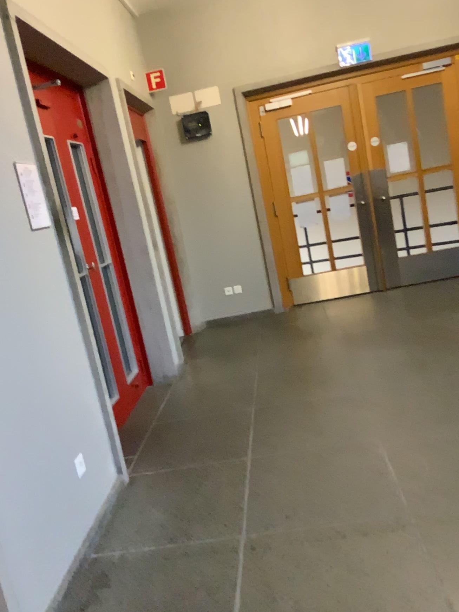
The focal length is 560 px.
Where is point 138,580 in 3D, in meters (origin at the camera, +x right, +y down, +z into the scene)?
(-0.35, 1.07, 2.20)

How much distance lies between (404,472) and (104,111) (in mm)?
3197

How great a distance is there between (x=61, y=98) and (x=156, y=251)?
1414 millimetres

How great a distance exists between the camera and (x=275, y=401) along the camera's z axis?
148 inches

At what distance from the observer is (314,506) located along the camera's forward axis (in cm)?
245

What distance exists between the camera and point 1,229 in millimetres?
2186

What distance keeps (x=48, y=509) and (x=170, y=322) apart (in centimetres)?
261

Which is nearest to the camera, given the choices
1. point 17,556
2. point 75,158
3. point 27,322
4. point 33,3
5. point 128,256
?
point 17,556

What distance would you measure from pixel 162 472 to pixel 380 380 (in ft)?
5.18

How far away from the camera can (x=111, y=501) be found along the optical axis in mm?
2791

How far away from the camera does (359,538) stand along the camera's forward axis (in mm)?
2183

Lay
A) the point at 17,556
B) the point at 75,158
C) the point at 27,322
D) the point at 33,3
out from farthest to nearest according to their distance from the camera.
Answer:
the point at 75,158, the point at 33,3, the point at 27,322, the point at 17,556

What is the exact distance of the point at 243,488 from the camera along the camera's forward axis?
2.73 metres

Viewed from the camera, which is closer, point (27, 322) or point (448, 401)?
point (27, 322)

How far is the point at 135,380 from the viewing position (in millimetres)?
4270

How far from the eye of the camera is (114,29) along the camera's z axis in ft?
15.5

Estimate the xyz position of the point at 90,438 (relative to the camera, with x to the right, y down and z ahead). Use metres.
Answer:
(-0.66, 0.63, 2.68)

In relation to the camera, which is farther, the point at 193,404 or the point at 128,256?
the point at 128,256

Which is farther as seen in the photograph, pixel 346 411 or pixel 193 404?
pixel 193 404

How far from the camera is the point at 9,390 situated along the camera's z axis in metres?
2.02

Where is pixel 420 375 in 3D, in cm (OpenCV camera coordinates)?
(125, 45, 367)

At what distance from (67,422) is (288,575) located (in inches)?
43.4

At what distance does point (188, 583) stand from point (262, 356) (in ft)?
9.15
